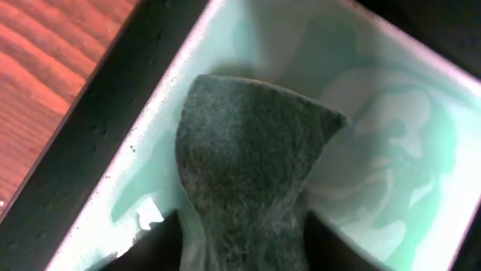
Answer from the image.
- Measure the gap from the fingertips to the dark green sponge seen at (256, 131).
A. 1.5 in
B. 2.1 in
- A.
